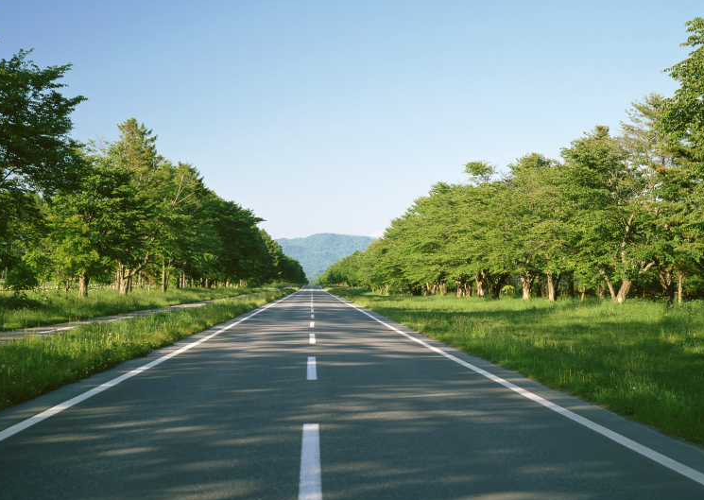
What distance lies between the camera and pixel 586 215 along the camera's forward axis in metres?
29.1

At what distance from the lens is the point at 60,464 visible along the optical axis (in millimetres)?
4265

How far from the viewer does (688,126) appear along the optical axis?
23.2 meters

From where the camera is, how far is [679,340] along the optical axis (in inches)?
600

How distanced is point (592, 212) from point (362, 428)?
26.8 metres

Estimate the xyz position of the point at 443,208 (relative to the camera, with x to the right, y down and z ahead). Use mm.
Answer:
(9441, -4470, 52788)

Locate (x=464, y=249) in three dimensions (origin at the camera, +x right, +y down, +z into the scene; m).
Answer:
(9.70, -0.18, 44.52)

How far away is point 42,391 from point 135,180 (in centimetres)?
3915

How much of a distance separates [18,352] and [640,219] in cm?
2969

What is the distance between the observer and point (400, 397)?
24.2 feet

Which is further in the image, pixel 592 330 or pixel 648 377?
pixel 592 330

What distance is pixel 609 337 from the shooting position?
1642 centimetres

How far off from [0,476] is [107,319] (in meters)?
17.8

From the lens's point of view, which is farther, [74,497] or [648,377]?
[648,377]

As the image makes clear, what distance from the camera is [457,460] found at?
15.6 feet

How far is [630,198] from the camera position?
30901 mm

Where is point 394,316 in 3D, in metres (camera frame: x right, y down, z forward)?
(2.07, 3.33, 25.71)

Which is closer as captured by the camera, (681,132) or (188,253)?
(681,132)

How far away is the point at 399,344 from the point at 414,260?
135 feet

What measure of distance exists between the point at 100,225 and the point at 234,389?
90.7 feet

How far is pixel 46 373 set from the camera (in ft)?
24.9

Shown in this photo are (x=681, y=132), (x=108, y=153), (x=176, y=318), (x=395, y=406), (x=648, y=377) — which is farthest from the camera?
(x=108, y=153)

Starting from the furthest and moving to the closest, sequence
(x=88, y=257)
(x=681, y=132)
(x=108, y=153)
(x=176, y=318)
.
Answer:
1. (x=108, y=153)
2. (x=88, y=257)
3. (x=681, y=132)
4. (x=176, y=318)
